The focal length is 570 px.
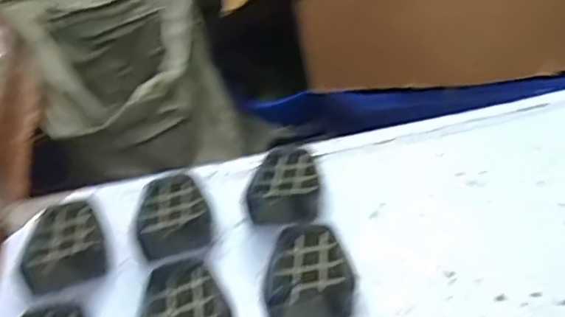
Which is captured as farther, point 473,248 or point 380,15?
point 380,15

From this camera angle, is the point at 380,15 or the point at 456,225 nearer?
the point at 456,225

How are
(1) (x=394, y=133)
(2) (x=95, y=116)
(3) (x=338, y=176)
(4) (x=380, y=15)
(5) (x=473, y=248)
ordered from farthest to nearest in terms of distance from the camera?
(2) (x=95, y=116)
(4) (x=380, y=15)
(1) (x=394, y=133)
(3) (x=338, y=176)
(5) (x=473, y=248)

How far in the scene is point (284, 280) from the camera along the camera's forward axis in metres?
0.53

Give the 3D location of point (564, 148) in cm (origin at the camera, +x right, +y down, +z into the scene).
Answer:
(33.5, -1.2, 68.1)

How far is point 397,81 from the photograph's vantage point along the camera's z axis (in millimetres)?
1204

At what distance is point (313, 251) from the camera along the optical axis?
551 mm

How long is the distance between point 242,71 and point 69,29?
54.0 cm

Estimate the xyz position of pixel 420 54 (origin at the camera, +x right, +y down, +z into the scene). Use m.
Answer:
(0.270, -0.205, 1.126)

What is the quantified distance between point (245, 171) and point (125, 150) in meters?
0.68

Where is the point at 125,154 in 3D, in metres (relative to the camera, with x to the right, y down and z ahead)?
(-0.357, -0.009, 1.301)

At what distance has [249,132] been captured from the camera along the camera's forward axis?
1741mm

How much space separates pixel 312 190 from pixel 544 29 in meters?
0.66

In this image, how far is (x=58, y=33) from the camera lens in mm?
1353

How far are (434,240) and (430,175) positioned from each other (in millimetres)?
106

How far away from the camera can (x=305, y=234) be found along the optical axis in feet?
1.87

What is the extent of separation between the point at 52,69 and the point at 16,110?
26.1 centimetres

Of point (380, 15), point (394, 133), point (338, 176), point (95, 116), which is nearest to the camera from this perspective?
point (338, 176)

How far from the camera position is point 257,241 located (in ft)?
1.95

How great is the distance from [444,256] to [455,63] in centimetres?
66.2

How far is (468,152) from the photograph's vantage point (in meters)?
0.69

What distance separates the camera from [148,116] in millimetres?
1256

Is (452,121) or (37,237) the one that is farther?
(452,121)
